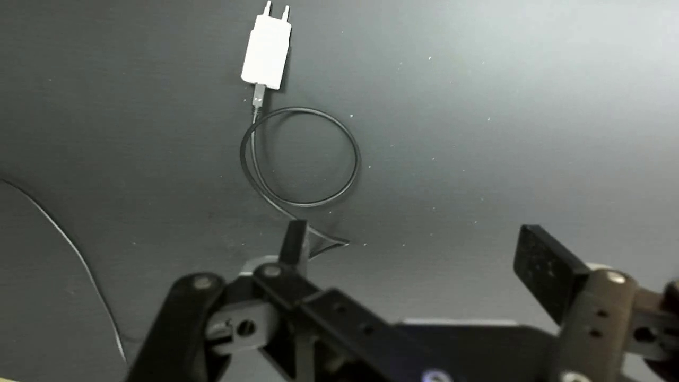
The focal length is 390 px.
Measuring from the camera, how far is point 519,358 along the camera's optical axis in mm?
85

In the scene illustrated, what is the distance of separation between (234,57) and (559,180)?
379mm

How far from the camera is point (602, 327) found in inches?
3.41

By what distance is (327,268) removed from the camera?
482mm

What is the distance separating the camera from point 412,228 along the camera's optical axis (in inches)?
17.95

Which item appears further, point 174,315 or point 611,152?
point 611,152

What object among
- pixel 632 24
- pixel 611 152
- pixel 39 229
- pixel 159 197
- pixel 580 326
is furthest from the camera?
pixel 39 229

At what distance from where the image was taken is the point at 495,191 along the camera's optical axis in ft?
1.419

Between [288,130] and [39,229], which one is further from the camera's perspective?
[39,229]

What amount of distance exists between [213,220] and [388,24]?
11.97 inches

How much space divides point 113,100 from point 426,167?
0.370 m

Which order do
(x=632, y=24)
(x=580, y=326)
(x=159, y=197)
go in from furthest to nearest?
(x=159, y=197) > (x=632, y=24) > (x=580, y=326)

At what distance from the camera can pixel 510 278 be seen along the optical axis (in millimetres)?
460

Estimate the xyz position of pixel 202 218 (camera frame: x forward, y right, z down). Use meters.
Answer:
(0.484, -0.173, 0.032)

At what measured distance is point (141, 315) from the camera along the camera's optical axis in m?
0.534

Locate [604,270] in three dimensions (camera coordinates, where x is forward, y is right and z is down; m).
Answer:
(0.117, 0.079, 0.024)

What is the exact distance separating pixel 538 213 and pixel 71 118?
0.556 meters

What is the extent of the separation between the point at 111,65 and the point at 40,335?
0.412 m

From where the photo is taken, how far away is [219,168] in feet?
1.519

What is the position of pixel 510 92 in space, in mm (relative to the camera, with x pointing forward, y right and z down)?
(402, 174, -104)

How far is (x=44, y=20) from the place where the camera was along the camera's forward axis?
441 mm

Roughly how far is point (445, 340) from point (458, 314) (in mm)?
425

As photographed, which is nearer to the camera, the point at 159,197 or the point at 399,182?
the point at 399,182
